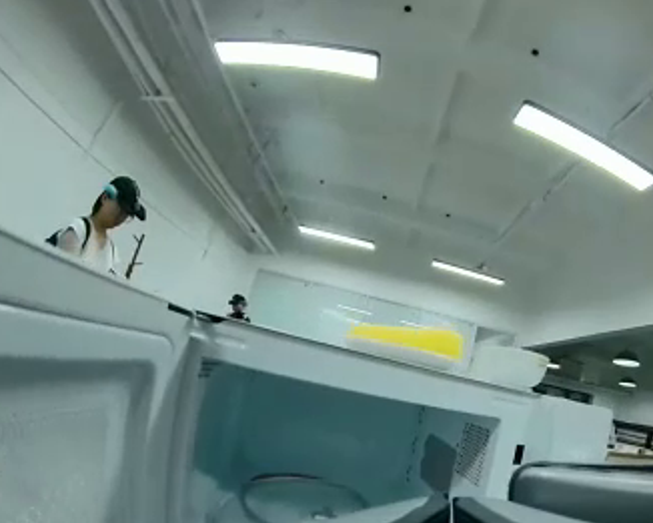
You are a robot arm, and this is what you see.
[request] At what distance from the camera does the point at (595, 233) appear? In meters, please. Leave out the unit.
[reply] 3.15
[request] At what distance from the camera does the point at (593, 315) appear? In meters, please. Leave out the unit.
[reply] 2.96
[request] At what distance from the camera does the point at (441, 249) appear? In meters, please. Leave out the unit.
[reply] 5.49
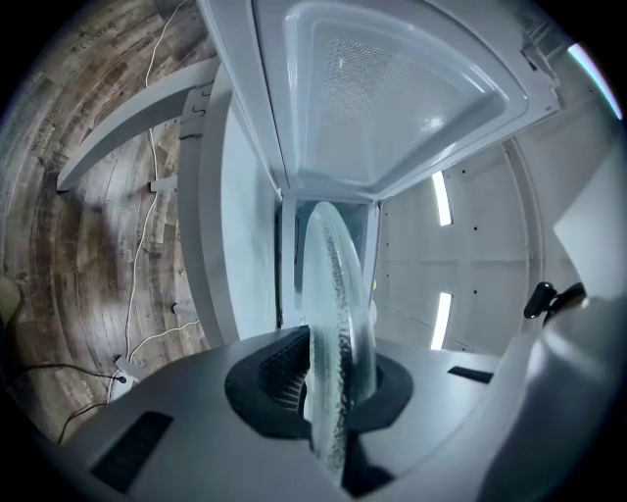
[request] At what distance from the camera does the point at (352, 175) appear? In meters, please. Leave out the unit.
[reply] 0.23
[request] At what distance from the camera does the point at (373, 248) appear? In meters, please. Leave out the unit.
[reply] 0.35
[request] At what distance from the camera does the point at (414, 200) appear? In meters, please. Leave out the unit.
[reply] 3.32
